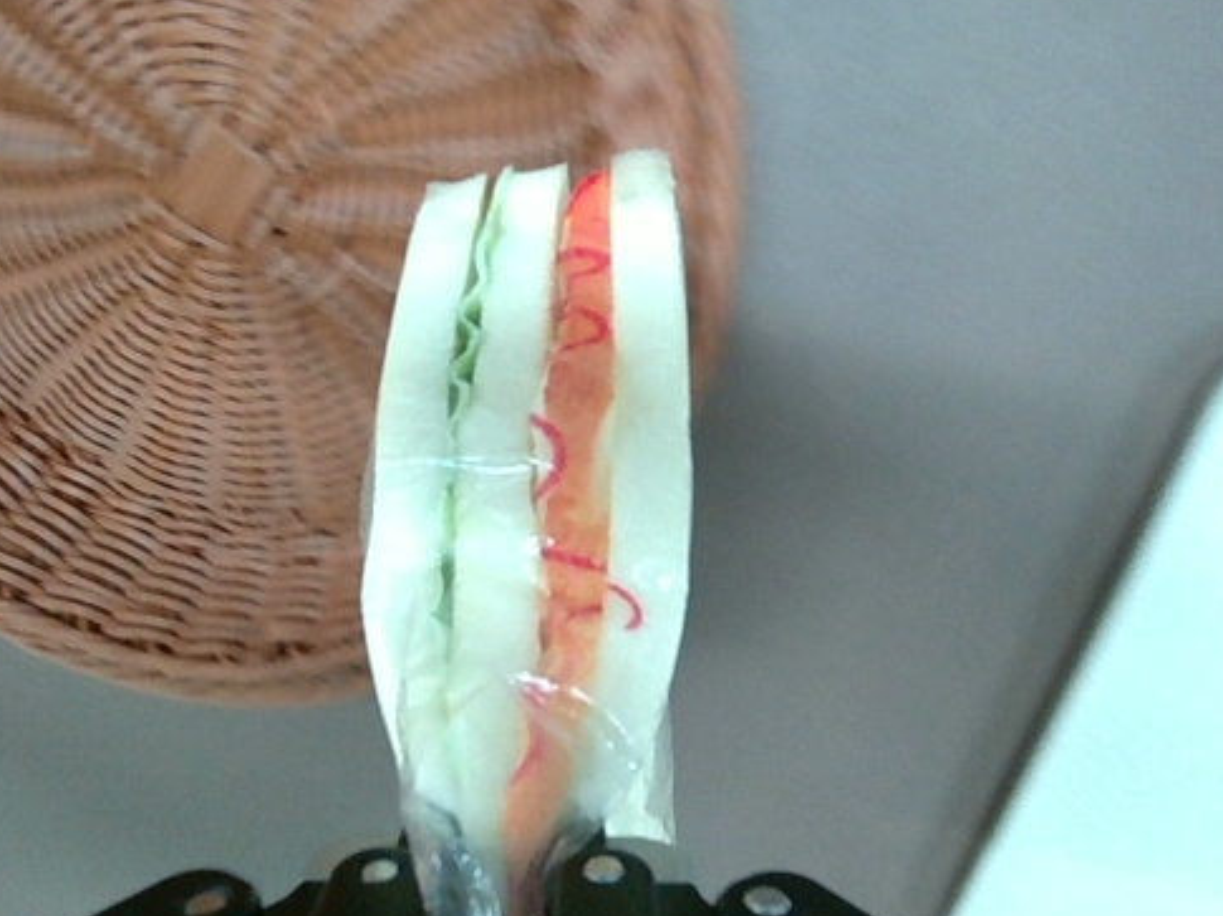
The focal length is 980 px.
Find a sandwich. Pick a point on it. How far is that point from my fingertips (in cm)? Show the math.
Where the fingertips would meet: at (521, 793), depth ≈ 16.3 cm
Sandwich: at (528, 594), depth ≈ 14.4 cm
Ahead = object depth − fingertip depth = 14.4 − 16.3 = -1.9 cm
Right of the fingertips ≈ 0.2 cm
Down from the fingertips ≈ -3.6 cm
Distance = √(ahead² + right² + down²) = √((-1.9)² + 0.2² + (-3.6)²) = 4.1 cm
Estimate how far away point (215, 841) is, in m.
0.38
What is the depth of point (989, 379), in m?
0.29
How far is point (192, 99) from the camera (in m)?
0.28
